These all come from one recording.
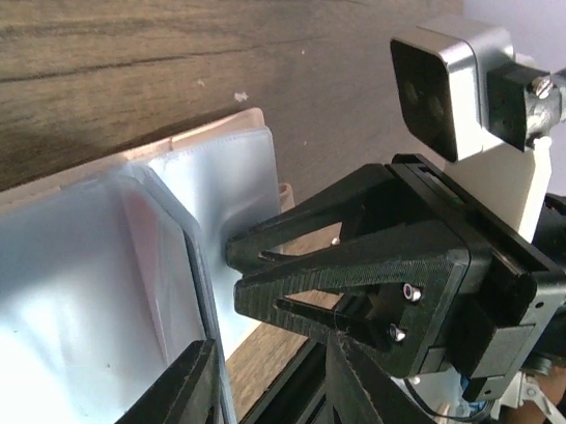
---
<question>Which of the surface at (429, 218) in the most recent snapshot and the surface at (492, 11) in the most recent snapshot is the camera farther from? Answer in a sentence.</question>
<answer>The surface at (492, 11) in the most recent snapshot lies farther out.</answer>
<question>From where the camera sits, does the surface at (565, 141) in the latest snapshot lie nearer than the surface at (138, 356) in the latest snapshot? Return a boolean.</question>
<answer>False</answer>
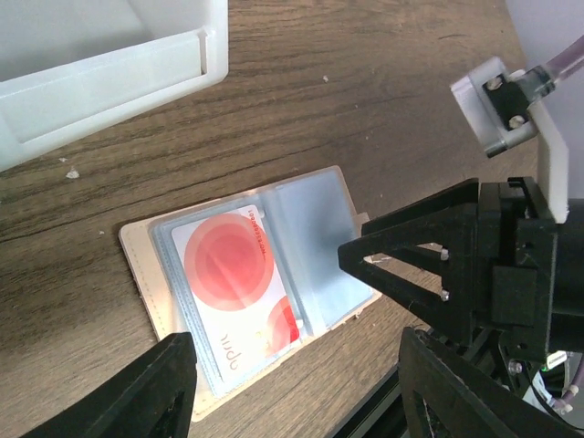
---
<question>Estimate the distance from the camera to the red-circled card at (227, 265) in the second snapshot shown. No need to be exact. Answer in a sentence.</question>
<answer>The red-circled card at (227, 265) in the second snapshot shown sits about 20 cm away.</answer>
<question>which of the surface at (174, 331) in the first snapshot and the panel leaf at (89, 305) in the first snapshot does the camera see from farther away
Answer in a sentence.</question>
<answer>The surface at (174, 331) in the first snapshot is the farther one.</answer>
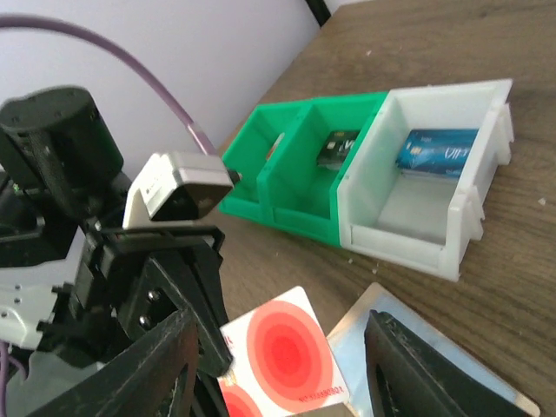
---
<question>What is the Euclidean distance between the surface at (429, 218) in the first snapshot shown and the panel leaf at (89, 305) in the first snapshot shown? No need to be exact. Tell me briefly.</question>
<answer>About 12 cm apart.</answer>
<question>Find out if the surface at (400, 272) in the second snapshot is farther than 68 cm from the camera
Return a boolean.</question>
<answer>False</answer>
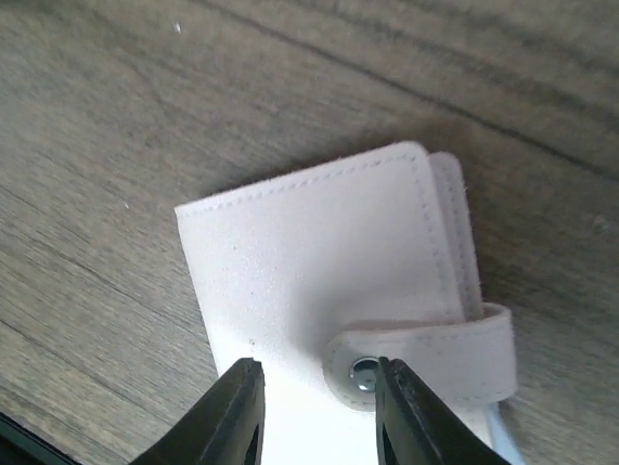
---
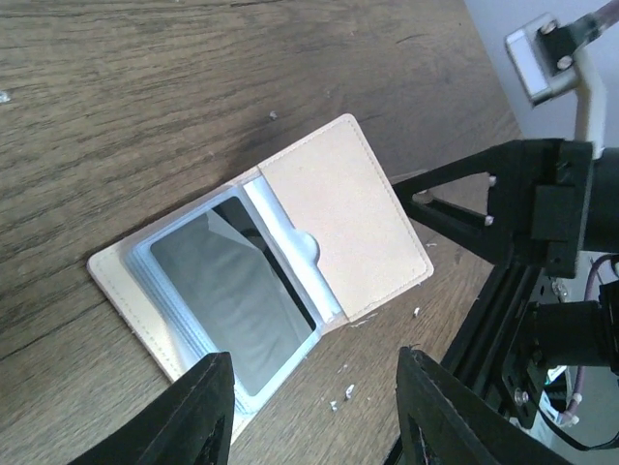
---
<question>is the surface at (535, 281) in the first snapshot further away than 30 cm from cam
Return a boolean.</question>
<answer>False</answer>
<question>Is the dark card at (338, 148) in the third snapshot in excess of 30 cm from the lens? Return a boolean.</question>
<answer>True</answer>
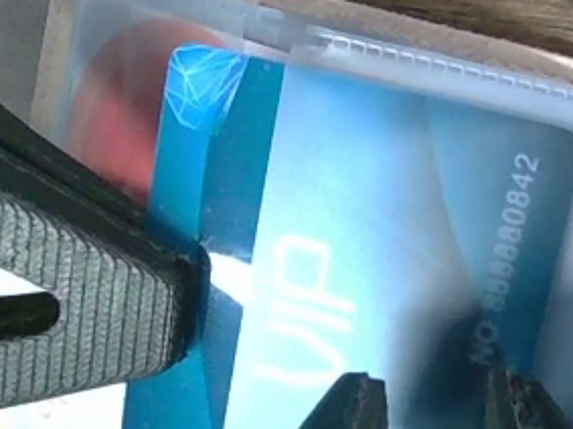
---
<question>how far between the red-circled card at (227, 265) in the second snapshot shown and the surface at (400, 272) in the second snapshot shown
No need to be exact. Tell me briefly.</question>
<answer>Around 16 cm, point to point.</answer>
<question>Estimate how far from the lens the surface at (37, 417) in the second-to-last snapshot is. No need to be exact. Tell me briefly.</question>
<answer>Close to 14 cm.</answer>
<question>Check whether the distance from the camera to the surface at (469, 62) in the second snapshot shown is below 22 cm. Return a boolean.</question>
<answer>False</answer>
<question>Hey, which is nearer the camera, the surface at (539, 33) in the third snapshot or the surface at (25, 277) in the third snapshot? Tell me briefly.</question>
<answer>Going with the surface at (539, 33) in the third snapshot.</answer>
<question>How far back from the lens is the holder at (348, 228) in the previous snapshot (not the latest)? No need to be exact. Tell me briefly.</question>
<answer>21 cm from the camera.</answer>
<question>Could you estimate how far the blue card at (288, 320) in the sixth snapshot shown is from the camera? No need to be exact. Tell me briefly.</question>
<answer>Approximately 11 cm.</answer>
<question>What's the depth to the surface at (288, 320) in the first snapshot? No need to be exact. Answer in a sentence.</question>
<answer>It's roughly 16 cm from the lens.</answer>
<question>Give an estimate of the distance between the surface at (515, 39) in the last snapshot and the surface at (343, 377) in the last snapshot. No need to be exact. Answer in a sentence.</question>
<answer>The distance is about 5 cm.</answer>
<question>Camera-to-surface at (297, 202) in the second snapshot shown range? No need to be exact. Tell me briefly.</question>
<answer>Roughly 23 cm.</answer>
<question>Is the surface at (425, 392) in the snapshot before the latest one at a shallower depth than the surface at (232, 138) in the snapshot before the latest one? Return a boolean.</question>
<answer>True</answer>
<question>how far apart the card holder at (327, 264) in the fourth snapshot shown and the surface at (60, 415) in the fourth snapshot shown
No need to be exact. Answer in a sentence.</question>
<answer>I get 14 cm.</answer>
